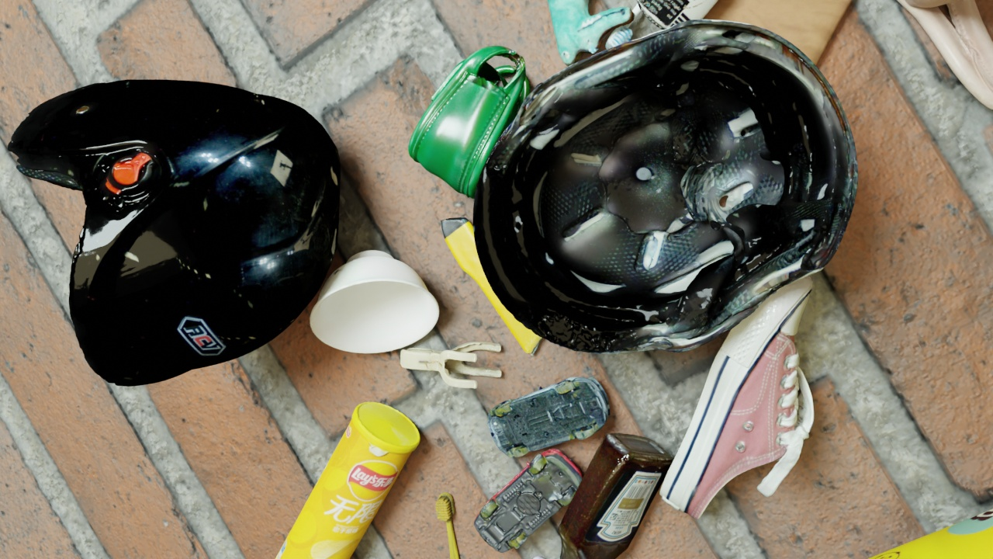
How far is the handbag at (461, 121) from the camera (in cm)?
60.5
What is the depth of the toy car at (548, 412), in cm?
67.4
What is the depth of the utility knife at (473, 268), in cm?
68.0
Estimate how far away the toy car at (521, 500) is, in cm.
68.3
